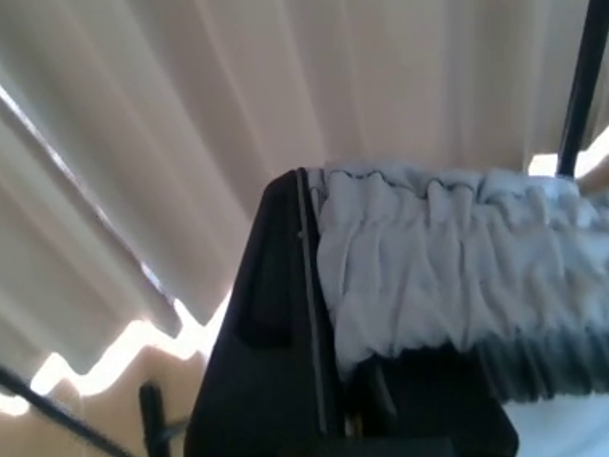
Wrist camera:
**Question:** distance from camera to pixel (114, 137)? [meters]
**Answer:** It's 0.756 m away.

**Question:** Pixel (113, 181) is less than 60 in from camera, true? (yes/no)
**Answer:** Yes.

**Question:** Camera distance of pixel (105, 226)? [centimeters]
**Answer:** That's 87.5 cm.

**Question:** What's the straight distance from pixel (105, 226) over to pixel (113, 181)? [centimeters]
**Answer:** The distance is about 10.5 cm.

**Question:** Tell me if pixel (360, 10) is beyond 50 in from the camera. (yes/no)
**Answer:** No.

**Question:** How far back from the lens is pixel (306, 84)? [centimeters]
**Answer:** About 79.6 cm.

